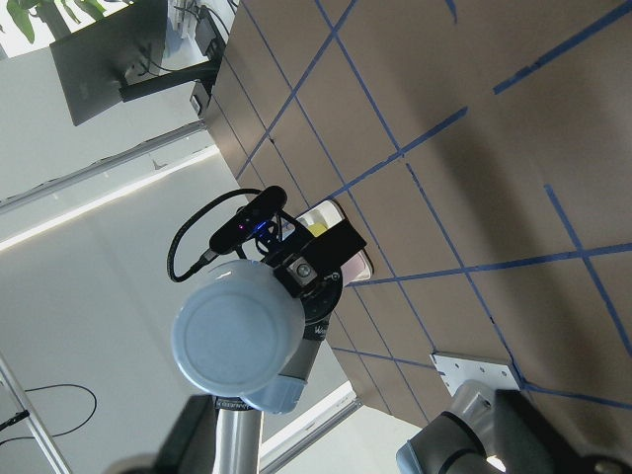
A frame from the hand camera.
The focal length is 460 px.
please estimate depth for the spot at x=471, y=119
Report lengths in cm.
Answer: It's 64.3 centimeters away.
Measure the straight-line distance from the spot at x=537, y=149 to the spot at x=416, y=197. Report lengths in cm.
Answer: That's roughly 27.6 centimeters.
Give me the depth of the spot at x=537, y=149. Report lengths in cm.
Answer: Around 57.9 centimeters.
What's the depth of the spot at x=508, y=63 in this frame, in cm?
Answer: Approximately 55.4 centimeters.
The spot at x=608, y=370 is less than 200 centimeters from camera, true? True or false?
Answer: True.
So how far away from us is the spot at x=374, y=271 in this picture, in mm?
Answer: Close to 1112 millimeters.
